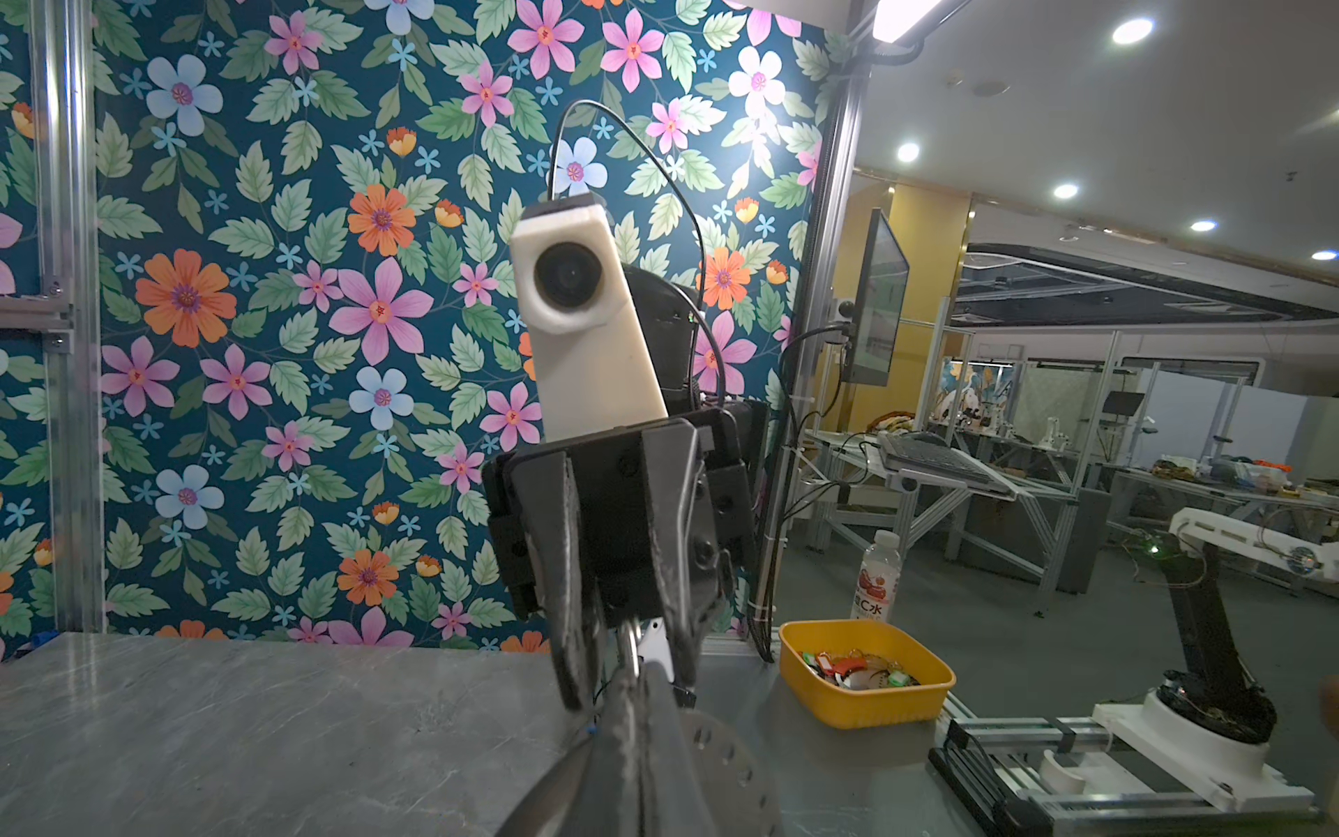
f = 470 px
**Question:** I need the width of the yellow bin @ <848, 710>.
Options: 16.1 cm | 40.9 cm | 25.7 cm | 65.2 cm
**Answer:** 25.7 cm

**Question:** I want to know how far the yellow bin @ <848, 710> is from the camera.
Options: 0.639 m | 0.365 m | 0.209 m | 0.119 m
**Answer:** 0.639 m

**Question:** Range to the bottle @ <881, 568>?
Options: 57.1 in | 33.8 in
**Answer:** 33.8 in

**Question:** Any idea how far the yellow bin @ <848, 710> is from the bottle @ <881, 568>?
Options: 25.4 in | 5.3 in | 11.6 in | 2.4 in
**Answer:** 11.6 in

